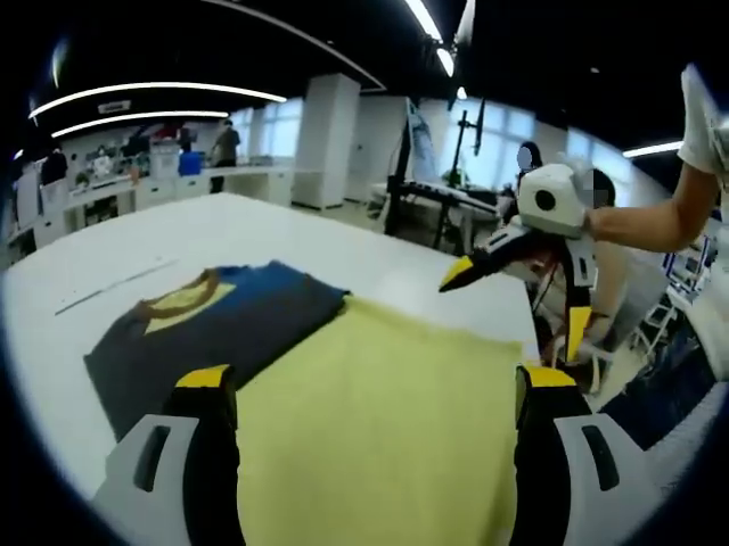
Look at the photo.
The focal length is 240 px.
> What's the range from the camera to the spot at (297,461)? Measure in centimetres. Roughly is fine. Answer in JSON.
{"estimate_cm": 12}
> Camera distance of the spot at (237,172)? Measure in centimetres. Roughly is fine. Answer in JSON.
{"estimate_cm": 228}
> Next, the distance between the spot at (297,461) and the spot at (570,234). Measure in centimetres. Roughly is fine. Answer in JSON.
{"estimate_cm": 31}
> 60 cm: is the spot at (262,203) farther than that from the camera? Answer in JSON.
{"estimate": true}
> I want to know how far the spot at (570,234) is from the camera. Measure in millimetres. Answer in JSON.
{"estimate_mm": 184}
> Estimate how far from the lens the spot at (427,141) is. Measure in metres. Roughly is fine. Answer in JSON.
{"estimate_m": 0.79}
